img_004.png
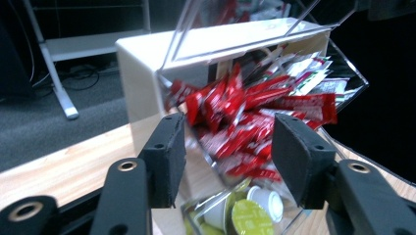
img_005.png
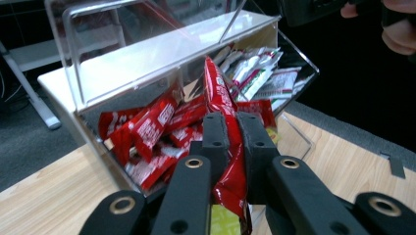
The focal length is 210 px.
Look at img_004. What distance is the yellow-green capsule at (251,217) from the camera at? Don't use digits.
Twenty-four centimetres.
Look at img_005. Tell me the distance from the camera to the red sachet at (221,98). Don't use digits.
Twelve centimetres.
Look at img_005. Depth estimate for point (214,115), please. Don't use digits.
Ten centimetres.
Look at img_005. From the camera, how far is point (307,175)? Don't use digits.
Six centimetres.
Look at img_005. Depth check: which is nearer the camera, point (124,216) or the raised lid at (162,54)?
Point (124,216).
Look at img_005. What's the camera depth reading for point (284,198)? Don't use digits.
Six centimetres.
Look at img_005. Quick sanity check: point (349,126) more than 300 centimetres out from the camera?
No.
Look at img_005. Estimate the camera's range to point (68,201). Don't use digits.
Thirty-five centimetres.
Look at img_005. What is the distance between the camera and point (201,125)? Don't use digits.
Eighteen centimetres.
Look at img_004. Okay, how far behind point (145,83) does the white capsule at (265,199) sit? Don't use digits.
Eleven centimetres.
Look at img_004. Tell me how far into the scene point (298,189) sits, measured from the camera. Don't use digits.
Eight centimetres.
